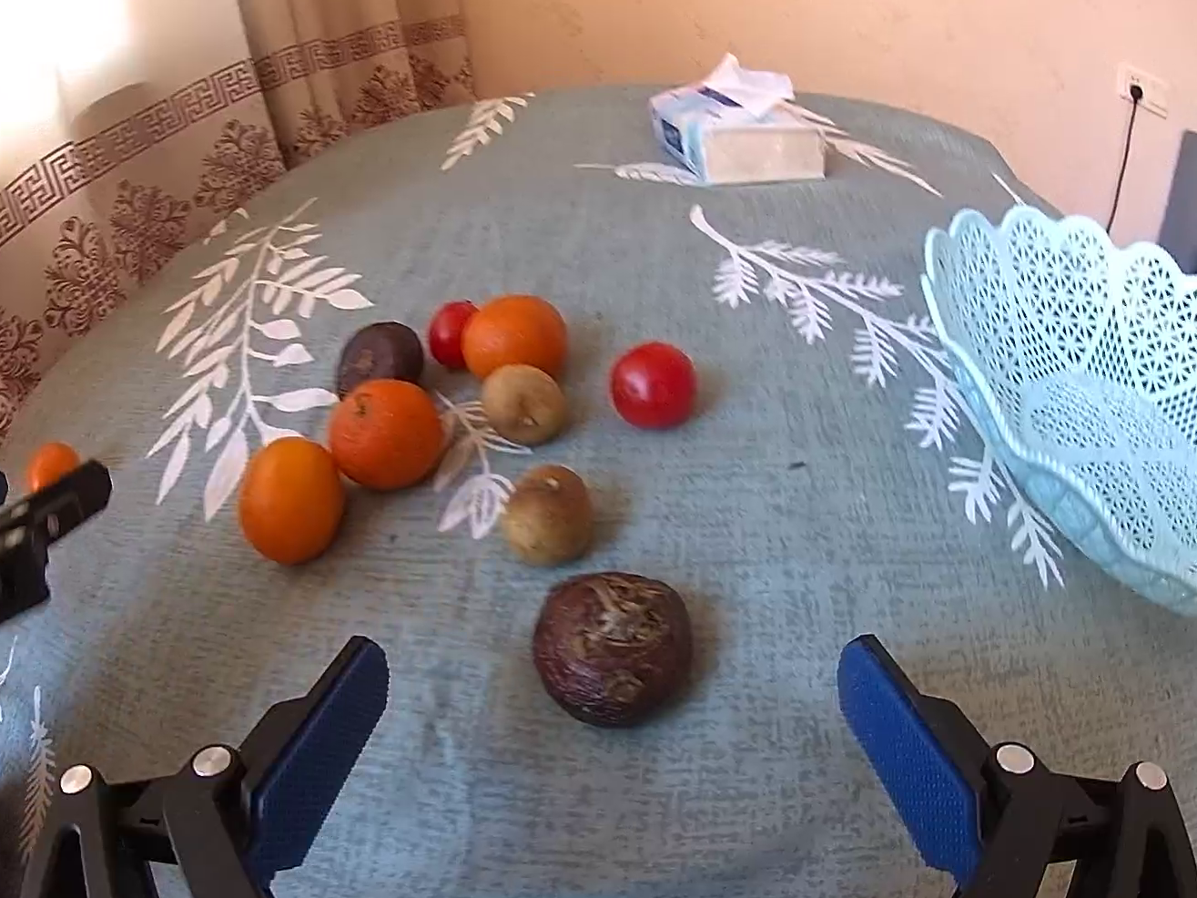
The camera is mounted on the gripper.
**Tell me the width of the wrinkled dark fruit in the real world.
(A) 0.2 inches
(B) 0.4 inches
(C) 0.8 inches
(D) 1.4 inches**
D

**What distance separates the wrinkled dark fruit from the camera?
(A) 4.7 inches
(B) 7.2 inches**
A

**what depth is the tissue box at
(A) 2.5 inches
(B) 11.8 inches
(C) 1.2 inches
(D) 5.4 inches**
B

